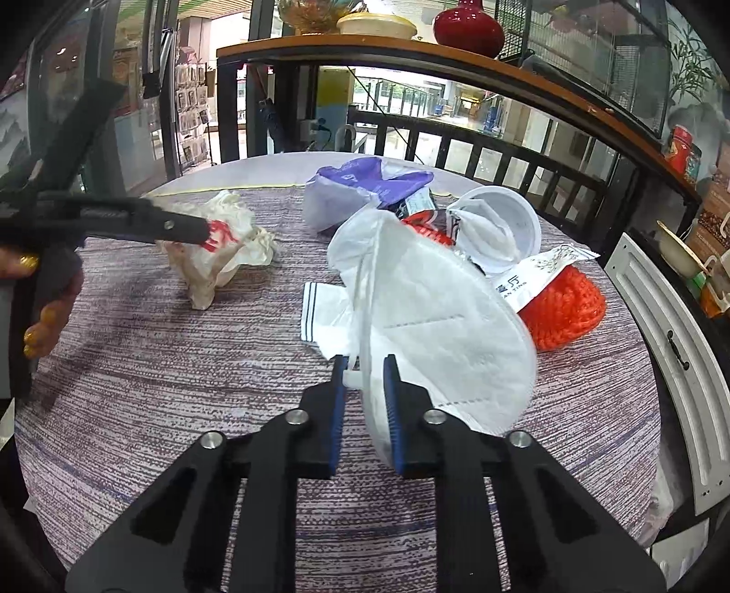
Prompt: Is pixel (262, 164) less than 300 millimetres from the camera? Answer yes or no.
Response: No.

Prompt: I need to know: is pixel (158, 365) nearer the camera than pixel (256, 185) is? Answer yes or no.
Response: Yes.

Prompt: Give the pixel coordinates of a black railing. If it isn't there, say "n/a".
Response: (493, 151)

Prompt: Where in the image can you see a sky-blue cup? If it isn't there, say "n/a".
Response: n/a

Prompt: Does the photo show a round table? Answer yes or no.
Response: Yes.

